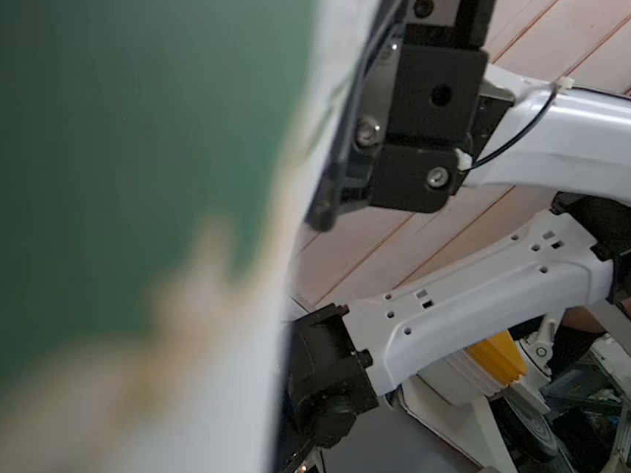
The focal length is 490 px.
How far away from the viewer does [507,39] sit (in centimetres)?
64.0

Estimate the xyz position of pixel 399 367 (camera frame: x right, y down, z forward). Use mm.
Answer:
(63, 100, 429)

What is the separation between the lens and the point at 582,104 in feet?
1.064

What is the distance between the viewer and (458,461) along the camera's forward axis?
0.817m

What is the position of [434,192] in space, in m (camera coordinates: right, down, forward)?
(0.042, -0.016, 0.198)

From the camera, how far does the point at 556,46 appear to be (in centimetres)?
64.5

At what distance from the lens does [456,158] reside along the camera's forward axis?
19.3 centimetres

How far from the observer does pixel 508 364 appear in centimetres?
86.1

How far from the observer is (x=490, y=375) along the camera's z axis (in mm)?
869

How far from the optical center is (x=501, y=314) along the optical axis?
1.422 feet

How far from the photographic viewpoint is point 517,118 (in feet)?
0.981
